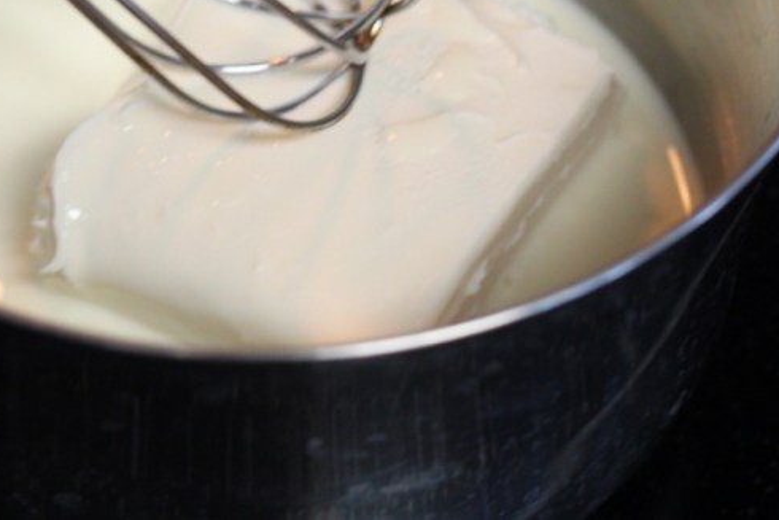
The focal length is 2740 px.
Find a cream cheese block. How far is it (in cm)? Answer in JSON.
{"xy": [336, 185], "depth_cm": 41.2}
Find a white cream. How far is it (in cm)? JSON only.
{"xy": [59, 72], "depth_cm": 46.2}
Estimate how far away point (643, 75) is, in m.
0.465
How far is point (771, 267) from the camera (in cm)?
42.6
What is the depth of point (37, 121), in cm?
45.3
